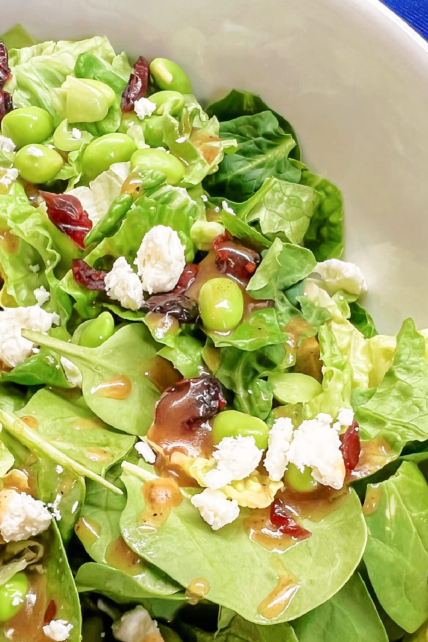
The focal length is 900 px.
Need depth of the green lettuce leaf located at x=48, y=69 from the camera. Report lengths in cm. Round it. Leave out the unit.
25
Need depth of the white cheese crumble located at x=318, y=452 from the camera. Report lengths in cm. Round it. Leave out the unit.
20
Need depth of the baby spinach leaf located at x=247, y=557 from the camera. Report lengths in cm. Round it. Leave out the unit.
20
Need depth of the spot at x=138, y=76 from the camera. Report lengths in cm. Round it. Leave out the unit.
25
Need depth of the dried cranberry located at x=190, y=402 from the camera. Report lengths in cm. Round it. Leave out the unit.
21
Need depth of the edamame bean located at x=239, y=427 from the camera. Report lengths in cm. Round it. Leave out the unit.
20
